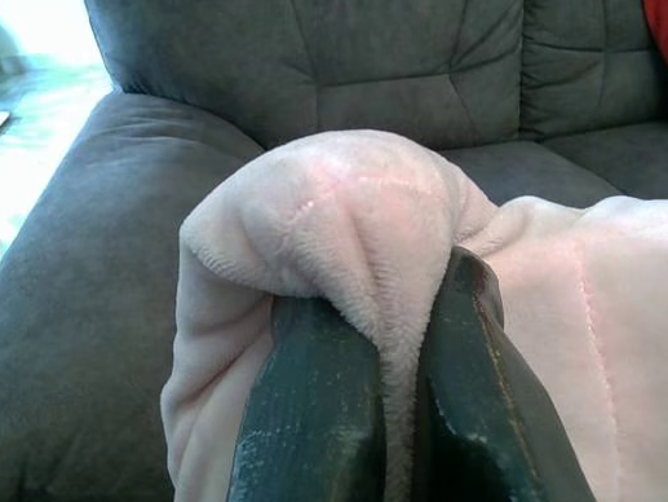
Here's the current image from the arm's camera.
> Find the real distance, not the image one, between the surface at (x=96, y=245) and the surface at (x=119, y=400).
My estimate is 15.3 centimetres.
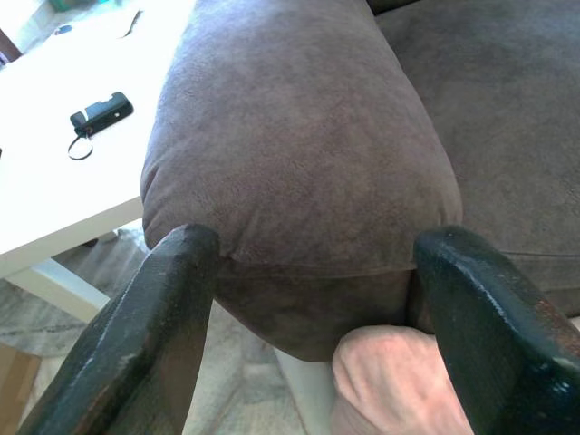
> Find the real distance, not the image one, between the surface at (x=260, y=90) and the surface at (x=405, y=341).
My estimate is 30.7 centimetres.
